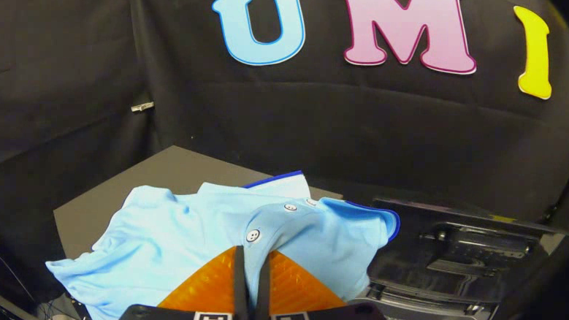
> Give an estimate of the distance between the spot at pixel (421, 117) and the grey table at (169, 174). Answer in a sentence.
I'd say 26.5 inches.
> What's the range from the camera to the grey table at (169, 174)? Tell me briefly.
Roughly 15.6 inches.
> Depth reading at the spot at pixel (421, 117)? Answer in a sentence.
It's 24.2 inches away.
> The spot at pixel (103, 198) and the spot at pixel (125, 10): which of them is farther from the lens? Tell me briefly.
Probably the spot at pixel (125, 10).
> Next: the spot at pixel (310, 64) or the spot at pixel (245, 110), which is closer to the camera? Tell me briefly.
The spot at pixel (310, 64), it seems.
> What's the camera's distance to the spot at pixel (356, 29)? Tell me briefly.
Depth: 21.8 inches.
